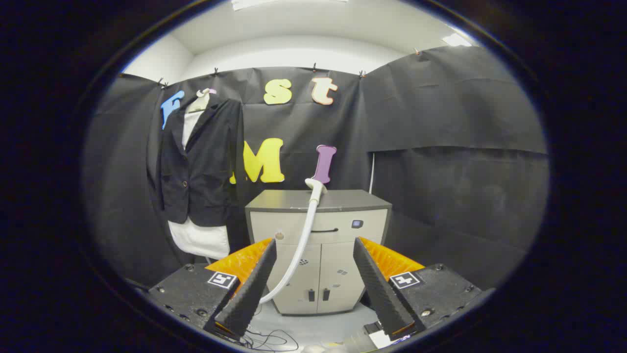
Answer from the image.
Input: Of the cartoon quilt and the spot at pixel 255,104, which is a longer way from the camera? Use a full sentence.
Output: I can't tell, because I don't see any cartoon quilt.
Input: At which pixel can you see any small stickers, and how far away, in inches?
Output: 342,272, 21 inches
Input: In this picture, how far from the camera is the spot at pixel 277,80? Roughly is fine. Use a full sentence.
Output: The camera depth at the spot at pixel 277,80 is 36 inches.
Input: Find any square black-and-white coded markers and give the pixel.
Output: 223,280
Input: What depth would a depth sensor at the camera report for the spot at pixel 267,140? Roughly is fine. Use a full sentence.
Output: Seen from the camera, the spot at pixel 267,140 lies at a depth of 38 inches.
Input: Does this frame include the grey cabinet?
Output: Yes.
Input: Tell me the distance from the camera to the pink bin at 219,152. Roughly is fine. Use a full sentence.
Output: I can't answer that: there isn't a pink bin in the photo.
